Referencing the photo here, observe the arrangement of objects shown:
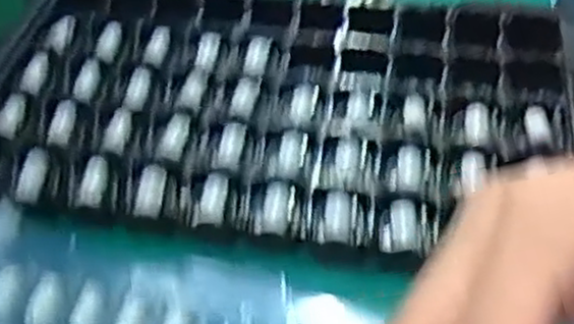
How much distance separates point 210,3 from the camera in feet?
1.704

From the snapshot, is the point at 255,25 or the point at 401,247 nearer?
the point at 401,247

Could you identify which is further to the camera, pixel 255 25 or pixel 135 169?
pixel 255 25

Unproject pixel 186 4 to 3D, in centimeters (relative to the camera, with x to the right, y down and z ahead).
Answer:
(-6.6, -10.4, 51.9)

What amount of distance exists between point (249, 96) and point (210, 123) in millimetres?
32

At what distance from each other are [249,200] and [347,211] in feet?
0.165

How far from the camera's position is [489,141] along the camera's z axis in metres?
0.434

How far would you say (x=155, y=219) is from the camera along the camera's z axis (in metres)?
0.408

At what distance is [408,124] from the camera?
17.47 inches

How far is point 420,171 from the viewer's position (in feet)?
1.365

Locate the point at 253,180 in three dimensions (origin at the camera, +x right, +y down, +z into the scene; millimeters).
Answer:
(-17, 10, 416)

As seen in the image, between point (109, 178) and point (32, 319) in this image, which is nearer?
point (32, 319)

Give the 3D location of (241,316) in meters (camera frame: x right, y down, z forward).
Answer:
(-0.020, 0.067, 0.350)

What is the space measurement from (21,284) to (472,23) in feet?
1.012

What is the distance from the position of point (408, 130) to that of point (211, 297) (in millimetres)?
153

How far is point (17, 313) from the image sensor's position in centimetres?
34.1

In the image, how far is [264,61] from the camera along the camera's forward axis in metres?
0.469

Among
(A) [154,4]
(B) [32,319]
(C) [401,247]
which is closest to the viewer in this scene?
(B) [32,319]

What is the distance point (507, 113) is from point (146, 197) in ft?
0.663

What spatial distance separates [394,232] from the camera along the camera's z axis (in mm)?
396

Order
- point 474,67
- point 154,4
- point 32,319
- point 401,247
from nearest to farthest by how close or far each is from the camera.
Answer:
point 32,319 → point 401,247 → point 474,67 → point 154,4

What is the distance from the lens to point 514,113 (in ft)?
1.482

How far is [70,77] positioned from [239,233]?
0.171 m
